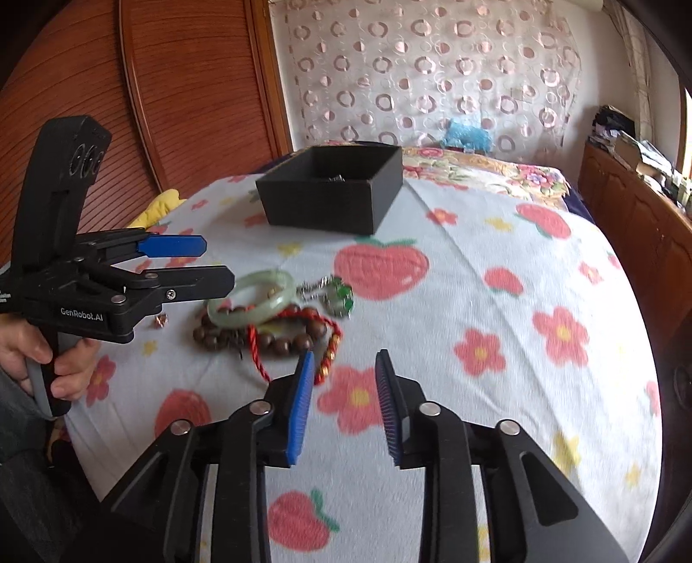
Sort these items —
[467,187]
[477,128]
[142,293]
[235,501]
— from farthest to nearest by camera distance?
[477,128]
[467,187]
[142,293]
[235,501]

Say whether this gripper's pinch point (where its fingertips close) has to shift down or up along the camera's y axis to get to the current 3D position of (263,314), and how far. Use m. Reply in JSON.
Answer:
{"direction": "up", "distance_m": 0.022}

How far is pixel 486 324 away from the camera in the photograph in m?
0.163

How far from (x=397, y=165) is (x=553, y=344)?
0.795 ft

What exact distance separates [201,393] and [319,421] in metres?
0.083

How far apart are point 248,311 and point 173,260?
18.9cm

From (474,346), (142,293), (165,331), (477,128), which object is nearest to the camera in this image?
(142,293)

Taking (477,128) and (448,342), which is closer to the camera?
(448,342)

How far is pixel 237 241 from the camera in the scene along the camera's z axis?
10.91 inches

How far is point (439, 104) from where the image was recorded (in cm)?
152.3

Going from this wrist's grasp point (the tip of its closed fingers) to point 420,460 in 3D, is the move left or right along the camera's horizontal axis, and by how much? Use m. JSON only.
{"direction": "right", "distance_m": 0.021}

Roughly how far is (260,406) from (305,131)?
2.490 m

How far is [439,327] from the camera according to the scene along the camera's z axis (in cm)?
16.8

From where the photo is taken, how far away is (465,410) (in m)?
0.126

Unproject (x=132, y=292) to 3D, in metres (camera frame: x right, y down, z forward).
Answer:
(-0.096, 0.000, 0.092)

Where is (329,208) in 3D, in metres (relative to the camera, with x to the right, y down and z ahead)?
(-0.015, -0.079, 0.243)

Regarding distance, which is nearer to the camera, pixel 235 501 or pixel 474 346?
pixel 235 501

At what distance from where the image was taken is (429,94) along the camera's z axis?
1.494 m

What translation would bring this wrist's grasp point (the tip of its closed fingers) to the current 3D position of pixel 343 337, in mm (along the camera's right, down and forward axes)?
(-2, -7, 43)

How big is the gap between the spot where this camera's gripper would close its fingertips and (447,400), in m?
0.061

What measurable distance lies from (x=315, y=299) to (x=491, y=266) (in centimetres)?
15.0

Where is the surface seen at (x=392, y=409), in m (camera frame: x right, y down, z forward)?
(0.016, 0.039, 0.081)

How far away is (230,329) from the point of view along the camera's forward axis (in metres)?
0.169

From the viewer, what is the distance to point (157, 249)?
6.85 inches

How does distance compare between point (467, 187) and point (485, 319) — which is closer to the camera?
point (485, 319)

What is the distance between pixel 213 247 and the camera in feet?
0.912

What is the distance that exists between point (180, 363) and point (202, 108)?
1.114 metres
